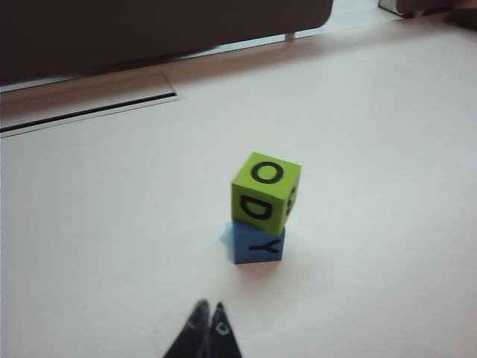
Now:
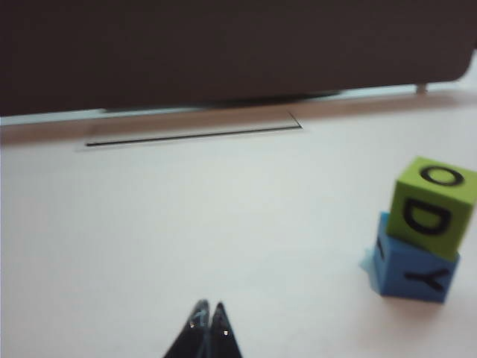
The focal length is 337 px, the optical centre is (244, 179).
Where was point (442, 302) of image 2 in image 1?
[280, 259]
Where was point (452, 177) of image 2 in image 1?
[274, 172]
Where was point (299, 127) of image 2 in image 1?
[174, 93]
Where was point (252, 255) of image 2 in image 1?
[129, 247]
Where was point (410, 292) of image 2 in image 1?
[256, 258]
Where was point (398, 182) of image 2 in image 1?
[233, 184]
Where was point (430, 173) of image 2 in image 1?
[258, 171]
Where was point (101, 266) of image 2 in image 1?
out of view
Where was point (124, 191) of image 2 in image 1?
out of view
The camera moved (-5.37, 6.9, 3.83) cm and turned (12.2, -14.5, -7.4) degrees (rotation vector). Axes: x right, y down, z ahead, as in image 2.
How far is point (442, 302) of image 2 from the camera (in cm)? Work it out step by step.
Same point in image 1: (280, 259)
Lens distortion: small
Corrected for the turn = (280, 259) rotated by (-12.2, 14.5, 7.4) degrees = (360, 359)
Shift in x = 360 - 442 = -82 px
Pixels from centre = 360 - 244 = 116 px
Depth = (focal length * move right - pixels from centre * move ahead) / shift = (337 * (-5.37) - 116 * 3.83) / (-82) = (-1809.69 - 444.28) / (-82) = -2253.97 / (-82) = 27.5 cm
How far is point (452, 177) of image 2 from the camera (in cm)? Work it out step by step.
Same point in image 1: (274, 172)
Lens distortion: small
Corrected for the turn = (274, 172) rotated by (-12.2, 14.5, 7.4) degrees = (361, 257)
Shift in x = 361 - 452 = -91 px
Pixels from centre = 361 - 244 = 117 px
Depth = (focal length * move right - pixels from centre * move ahead) / shift = (337 * (-5.37) - 117 * 3.83) / (-91) = (-1809.69 - 448.11) / (-91) = -2257.8 / (-91) = 24.8 cm
